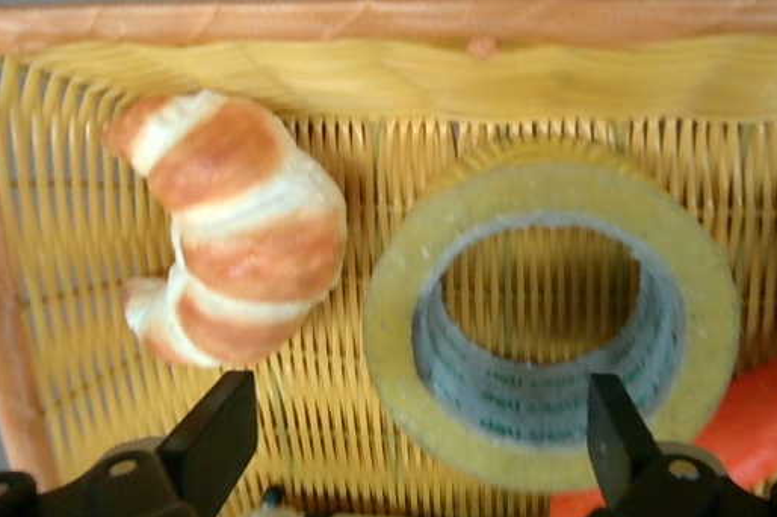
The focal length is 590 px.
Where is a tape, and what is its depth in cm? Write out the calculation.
Position in the image: (502, 419)
Opposite edges: (438, 458), (663, 192)
Apparent size = √((663 - 438)² + (458 - 192)²) = 348 px
Real size ≈ 11.1 cm
Depth = focal length · real size / apparent size = 590 · 11.1 / 348 = 18.8 cm
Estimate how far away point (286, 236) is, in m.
0.182
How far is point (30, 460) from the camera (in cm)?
19.7
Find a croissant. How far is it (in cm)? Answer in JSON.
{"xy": [257, 210], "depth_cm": 17.9}
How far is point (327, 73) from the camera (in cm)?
17.7
